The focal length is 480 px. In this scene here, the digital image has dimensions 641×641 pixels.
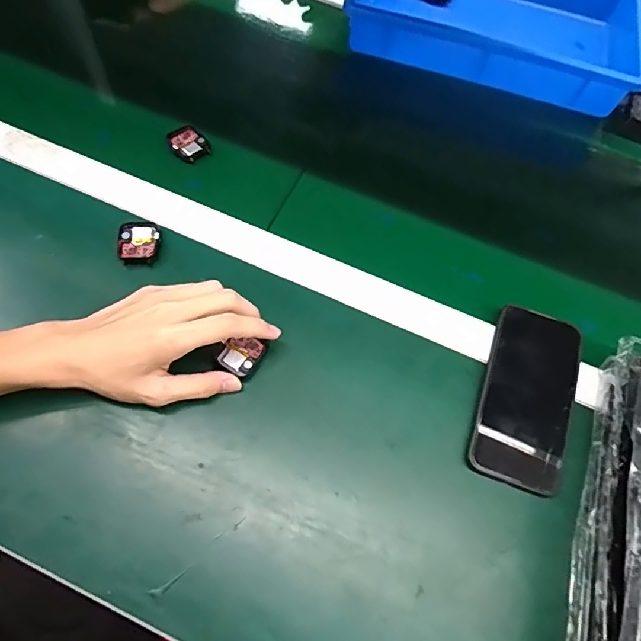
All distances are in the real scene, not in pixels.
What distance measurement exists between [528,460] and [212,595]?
0.270m

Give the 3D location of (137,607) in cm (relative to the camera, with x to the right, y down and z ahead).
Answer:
(-13.1, 20.6, 34.2)

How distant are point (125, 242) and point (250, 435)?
0.736ft

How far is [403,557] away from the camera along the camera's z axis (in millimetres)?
364

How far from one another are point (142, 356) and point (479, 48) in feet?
1.779

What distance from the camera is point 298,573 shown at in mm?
359

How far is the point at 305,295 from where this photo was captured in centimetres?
46.0

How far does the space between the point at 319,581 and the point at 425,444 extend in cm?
13.4

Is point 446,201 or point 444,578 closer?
point 444,578

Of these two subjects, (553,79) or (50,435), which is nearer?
(50,435)

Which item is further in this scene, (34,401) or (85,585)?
(34,401)

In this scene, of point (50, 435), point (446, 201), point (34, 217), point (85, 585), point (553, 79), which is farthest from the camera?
point (446, 201)

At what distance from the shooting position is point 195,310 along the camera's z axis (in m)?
0.380

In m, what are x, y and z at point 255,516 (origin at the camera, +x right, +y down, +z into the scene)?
(-0.051, 0.153, 0.372)

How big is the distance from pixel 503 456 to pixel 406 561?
0.116 m

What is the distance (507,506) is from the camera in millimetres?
387

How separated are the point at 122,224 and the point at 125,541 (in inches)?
11.28

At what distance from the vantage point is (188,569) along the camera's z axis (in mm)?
353

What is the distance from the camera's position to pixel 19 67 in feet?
2.262

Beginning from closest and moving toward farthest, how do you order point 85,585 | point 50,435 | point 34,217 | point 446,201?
point 85,585
point 50,435
point 34,217
point 446,201

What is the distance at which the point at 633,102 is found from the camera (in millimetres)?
593

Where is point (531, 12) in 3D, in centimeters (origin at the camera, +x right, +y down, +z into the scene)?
(30.3, -44.2, 68.3)

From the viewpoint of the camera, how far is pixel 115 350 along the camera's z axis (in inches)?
14.35
